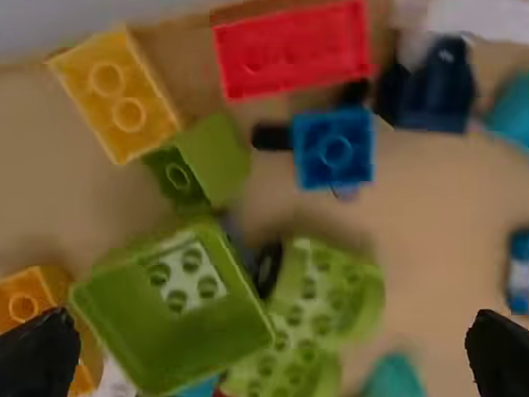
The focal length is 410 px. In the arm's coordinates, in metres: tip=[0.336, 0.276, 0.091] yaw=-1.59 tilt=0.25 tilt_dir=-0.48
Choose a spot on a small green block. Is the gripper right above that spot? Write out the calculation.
Small green block: pixel (213, 160)
Where the gripper would land: (244, 201)
Gap right in the picture: about -0.013 m
Gap up in the picture: about 0.026 m
Picture right, in the arm's axes = (cos(yaw), sin(yaw)) = (cos(-1.59), sin(-1.59)) = (-0.019, -1.000)
Picture up, in the arm's axes = (-sin(yaw), cos(yaw)) = (1.000, -0.019)
Move = gap right * picture right + gap up * picture up = -0.013 * (-0.019, -1.000) + 0.026 * (1.000, -0.019) = (0.026, 0.013) m
New position = tip + move = (0.336, 0.276) + (0.026, 0.013) = (0.362, 0.289) m
Distance to move = sqrt(0.026^2 + 0.013^2) = 0.029 m
Lined up (within 0.02 m)? 0.029 >= 0.02, so no
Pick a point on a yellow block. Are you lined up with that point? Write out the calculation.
Yellow block: pixel (115, 95)
Where the gripper would land: (244, 201)
Gap right in the picture: about -0.052 m
Gap up in the picture: about 0.054 m
Picture right, in the arm's axes = (cos(yaw), sin(yaw)) = (cos(-1.59), sin(-1.59)) = (-0.019, -1.000)
Picture up, in the arm's axes = (-sin(yaw), cos(yaw)) = (1.000, -0.019)
Move = gap right * picture right + gap up * picture up = -0.052 * (-0.019, -1.000) + 0.054 * (1.000, -0.019) = (0.055, 0.051) m
New position = tip + move = (0.336, 0.276) + (0.055, 0.051) = (0.391, 0.327) m
Distance to move = sqrt(0.055^2 + 0.051^2) = 0.075 m
Lined up (within 0.02 m)? 0.075 >= 0.02, so no
